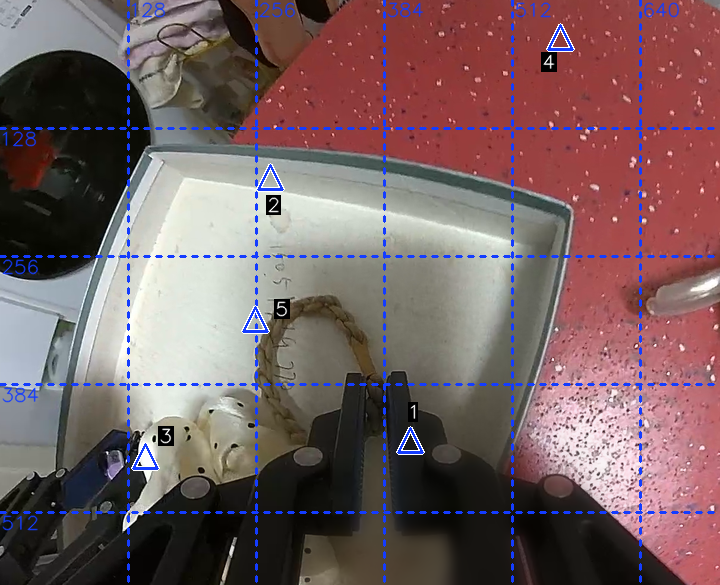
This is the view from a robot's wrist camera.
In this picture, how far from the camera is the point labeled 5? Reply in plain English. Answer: I'd estimate 0.154 m.
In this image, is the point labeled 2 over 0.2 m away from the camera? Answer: No.
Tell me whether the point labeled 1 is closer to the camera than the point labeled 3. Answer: Yes.
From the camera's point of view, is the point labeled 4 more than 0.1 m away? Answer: Yes.
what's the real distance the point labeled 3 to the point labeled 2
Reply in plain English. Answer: The distance is about 0.127 m.
